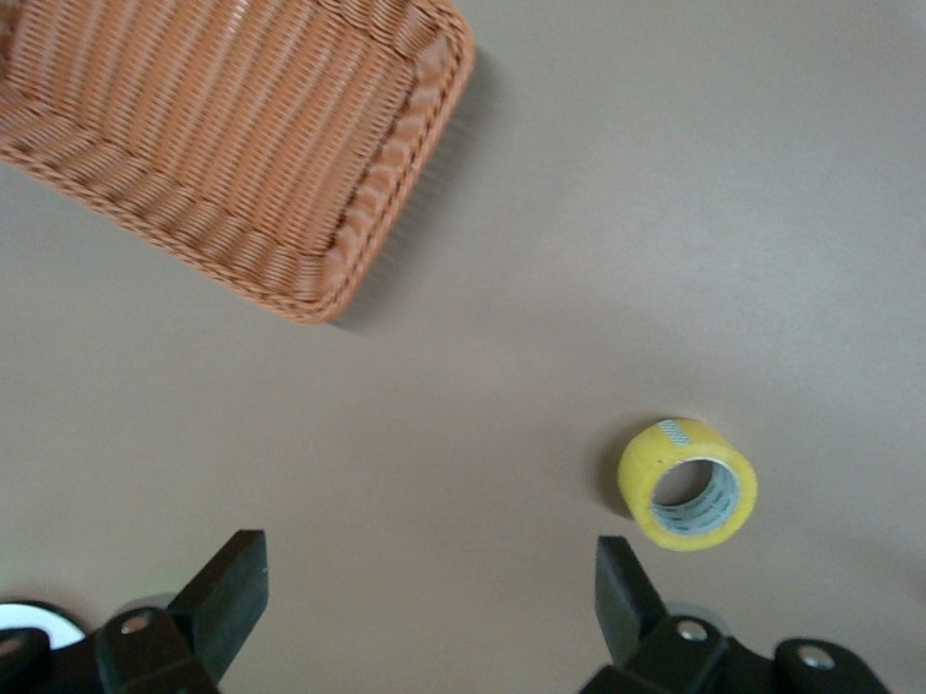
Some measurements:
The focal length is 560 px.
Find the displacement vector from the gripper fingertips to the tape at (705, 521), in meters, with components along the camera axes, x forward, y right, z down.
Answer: [0.350, 0.230, 0.093]
